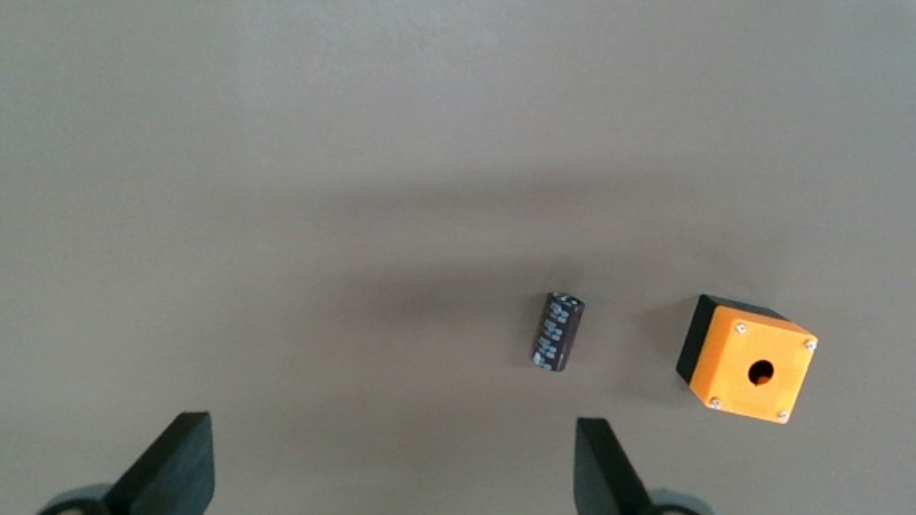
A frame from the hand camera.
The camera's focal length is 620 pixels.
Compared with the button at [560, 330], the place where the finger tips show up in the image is lower.
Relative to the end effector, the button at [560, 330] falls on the right.
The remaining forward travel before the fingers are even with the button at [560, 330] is 13.8 in.
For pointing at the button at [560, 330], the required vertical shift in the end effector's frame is down.
